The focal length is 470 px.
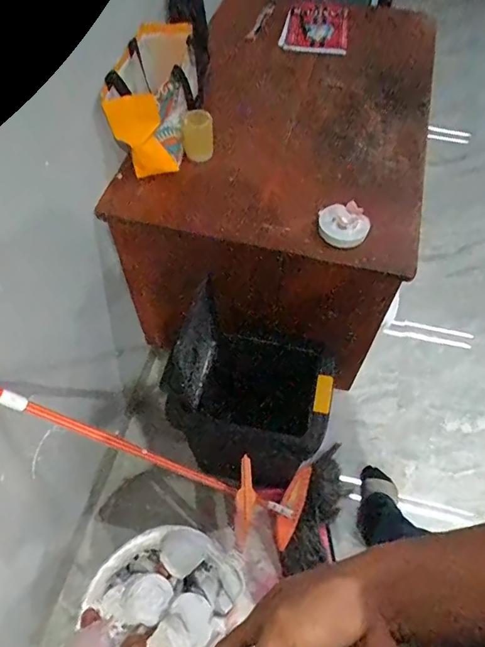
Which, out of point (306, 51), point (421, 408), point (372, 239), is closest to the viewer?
point (372, 239)

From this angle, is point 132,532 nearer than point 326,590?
No

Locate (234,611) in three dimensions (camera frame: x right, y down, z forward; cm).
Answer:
(-1.5, 55.3, 90.7)

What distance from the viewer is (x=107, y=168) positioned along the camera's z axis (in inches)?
39.07

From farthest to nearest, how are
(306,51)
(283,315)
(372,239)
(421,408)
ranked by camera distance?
(421,408) → (306,51) → (283,315) → (372,239)

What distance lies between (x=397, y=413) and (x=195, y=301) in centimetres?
77.1

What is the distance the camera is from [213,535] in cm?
103.4

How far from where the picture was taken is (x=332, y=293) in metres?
1.01

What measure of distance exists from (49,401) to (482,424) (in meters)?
1.23

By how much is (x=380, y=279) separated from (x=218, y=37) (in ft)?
3.23

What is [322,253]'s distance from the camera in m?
0.94

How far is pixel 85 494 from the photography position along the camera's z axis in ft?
4.02

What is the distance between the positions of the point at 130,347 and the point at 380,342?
0.83 metres

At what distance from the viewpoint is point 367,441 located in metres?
1.41

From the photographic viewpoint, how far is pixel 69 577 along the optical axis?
1.20 m

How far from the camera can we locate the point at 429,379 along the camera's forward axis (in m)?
1.53

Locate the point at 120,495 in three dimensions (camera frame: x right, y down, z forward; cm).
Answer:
(-34.6, 48.9, 133.8)

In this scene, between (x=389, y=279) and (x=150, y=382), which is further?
(x=150, y=382)

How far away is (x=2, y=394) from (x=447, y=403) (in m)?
1.26

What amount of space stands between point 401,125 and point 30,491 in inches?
44.29

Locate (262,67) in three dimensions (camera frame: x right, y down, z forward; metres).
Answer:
(0.056, -0.730, 1.346)

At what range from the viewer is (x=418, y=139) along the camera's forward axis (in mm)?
1063

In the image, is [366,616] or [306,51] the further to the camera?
[306,51]
